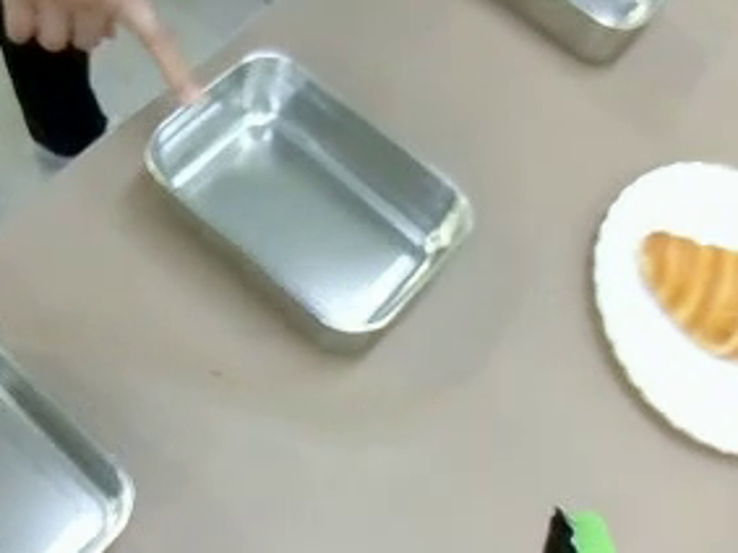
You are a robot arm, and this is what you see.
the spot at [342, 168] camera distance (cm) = 62.5
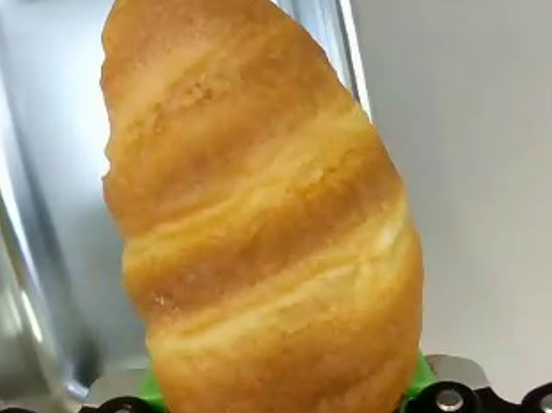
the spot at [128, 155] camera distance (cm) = 10.3
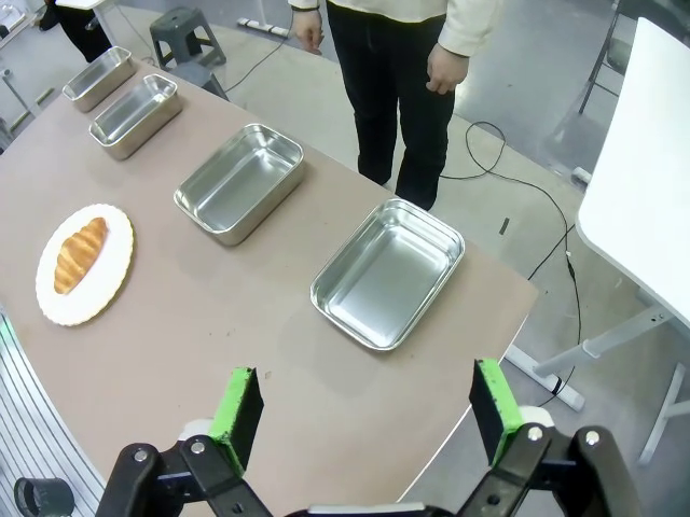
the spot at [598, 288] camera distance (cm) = 138.4
